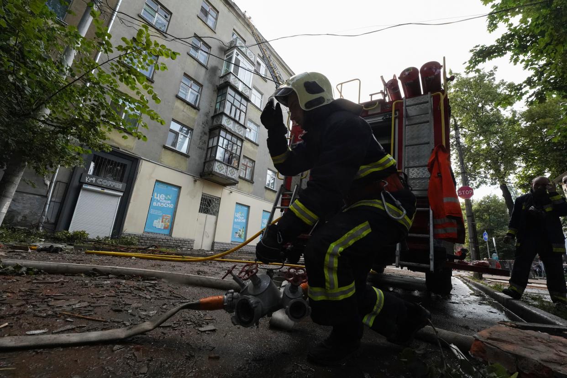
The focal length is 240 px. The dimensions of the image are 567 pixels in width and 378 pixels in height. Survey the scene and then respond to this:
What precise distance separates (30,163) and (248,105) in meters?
13.0

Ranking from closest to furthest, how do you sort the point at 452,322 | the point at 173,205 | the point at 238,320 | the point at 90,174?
the point at 238,320 < the point at 452,322 < the point at 90,174 < the point at 173,205

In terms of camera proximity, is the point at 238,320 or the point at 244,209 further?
the point at 244,209

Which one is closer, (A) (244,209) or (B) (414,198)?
(B) (414,198)

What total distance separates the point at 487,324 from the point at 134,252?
320 inches

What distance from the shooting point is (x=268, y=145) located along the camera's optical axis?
2365mm

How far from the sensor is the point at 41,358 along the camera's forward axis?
1310mm

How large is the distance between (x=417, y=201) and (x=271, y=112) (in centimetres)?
256

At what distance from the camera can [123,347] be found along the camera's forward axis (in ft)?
4.90

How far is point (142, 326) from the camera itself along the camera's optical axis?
163cm

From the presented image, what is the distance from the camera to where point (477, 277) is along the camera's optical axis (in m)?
9.03

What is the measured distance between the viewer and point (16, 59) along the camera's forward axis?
3.76 meters

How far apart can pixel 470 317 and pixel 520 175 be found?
15.6 metres

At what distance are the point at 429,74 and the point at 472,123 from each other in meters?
17.0

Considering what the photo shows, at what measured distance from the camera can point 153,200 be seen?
1198 cm

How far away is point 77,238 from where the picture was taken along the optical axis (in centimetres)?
852

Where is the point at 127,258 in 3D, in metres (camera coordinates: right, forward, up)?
(-3.67, 5.64, -1.63)

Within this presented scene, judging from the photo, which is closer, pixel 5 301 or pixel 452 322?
pixel 5 301

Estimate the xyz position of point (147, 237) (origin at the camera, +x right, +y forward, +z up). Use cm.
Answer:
(-646, 1141, -231)

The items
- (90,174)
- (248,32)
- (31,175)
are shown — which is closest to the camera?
(31,175)

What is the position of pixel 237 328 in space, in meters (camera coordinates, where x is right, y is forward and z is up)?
(-0.39, 2.00, -1.17)

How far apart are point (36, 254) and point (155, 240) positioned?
7.30m

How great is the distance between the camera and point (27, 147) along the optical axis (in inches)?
190
